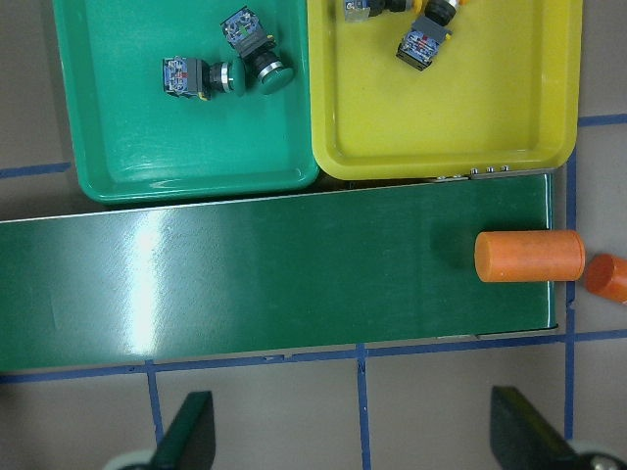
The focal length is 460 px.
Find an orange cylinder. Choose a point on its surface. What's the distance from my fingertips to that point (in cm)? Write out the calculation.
Where the fingertips would meet: at (349, 399), depth ≈ 16.0 cm
Orange cylinder: at (534, 255), depth ≈ 39.7 cm
Ahead = object depth - fingertip depth = 39.7 - 16.0 = 23.7 cm
Right of the fingertips ≈ 17.9 cm
Down from the fingertips ≈ -4.0 cm
Distance = √(ahead² + right² + down²) = √(23.7² + 17.9² + (-4.0)²) = 30.0 cm
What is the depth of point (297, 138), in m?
0.49
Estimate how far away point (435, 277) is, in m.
0.44
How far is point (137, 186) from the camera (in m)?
0.49
